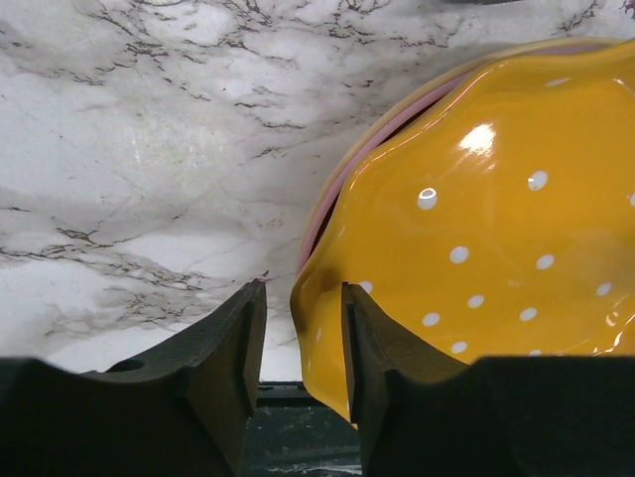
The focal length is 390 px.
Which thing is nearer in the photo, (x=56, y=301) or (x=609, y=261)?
(x=609, y=261)

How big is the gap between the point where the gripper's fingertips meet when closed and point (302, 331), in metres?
0.02

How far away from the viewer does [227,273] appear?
199 mm

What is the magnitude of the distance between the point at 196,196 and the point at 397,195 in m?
0.09

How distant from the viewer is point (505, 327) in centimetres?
18.5

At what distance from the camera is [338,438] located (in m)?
0.28

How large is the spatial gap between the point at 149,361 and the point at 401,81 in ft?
0.46

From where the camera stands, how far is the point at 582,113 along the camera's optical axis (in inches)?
5.29

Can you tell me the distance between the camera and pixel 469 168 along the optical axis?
13.9 centimetres

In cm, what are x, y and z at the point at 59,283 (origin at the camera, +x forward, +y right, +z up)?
(19.5, -13.3, -2.0)

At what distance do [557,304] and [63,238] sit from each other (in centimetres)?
23.6

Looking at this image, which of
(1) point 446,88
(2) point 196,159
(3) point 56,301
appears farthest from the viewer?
(3) point 56,301

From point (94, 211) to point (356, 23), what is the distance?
140 millimetres

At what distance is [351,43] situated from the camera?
5.93 inches

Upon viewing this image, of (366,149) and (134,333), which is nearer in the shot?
(366,149)

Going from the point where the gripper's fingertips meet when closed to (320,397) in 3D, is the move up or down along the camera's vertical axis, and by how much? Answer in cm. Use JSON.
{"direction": "down", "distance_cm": 4.9}

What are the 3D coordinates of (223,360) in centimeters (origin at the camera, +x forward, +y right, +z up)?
(8.5, -2.1, -2.6)

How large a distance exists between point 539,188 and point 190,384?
144 millimetres

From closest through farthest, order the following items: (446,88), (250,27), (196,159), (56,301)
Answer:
(446,88)
(250,27)
(196,159)
(56,301)

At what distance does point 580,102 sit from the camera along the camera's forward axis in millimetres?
132

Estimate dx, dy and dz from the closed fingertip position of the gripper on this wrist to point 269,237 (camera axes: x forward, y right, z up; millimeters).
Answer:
(41, -18, 22)

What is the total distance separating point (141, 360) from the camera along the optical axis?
0.250 feet

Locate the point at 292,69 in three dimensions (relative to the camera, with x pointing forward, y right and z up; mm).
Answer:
(154, -11, 69)

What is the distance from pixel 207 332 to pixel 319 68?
113 mm

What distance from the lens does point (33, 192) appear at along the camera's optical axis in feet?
0.56

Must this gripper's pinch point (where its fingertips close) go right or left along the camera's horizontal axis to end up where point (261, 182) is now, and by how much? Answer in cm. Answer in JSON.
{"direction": "left", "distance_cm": 2.0}
